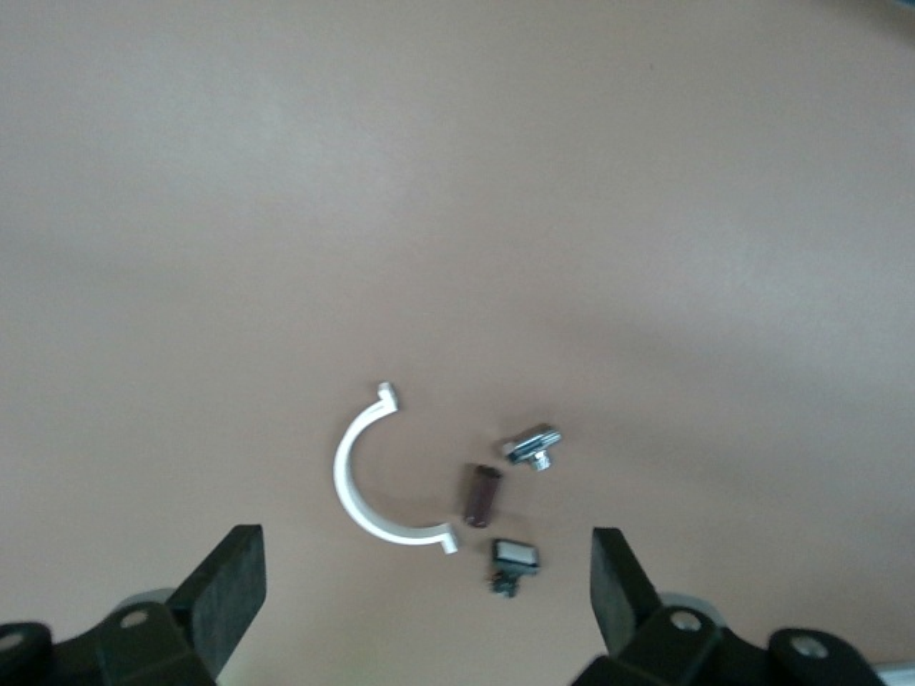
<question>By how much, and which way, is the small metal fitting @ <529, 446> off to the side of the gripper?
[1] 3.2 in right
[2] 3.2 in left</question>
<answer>1</answer>
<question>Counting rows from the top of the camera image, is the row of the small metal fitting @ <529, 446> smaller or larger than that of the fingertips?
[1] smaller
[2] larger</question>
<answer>1</answer>
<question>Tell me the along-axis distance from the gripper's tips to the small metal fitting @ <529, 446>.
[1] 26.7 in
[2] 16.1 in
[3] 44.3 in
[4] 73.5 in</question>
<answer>2</answer>
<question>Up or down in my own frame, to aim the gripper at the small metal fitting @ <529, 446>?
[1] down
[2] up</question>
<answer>1</answer>
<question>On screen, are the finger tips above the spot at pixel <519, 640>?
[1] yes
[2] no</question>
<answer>1</answer>
